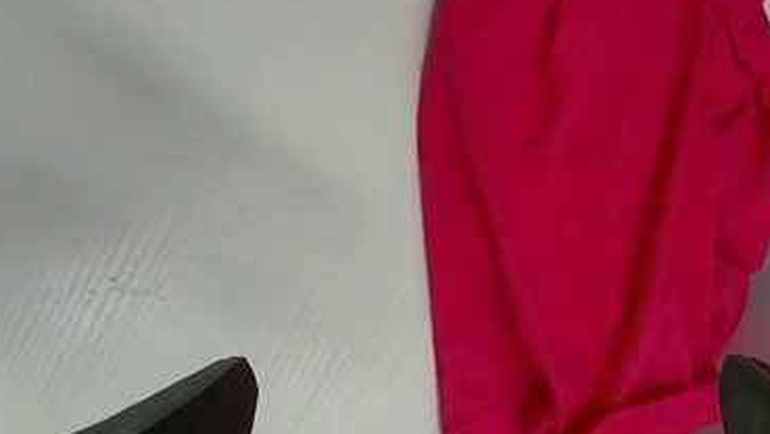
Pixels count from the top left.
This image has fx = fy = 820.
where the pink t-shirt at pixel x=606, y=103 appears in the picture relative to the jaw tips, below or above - above
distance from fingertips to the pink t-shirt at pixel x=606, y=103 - 24.8 centimetres
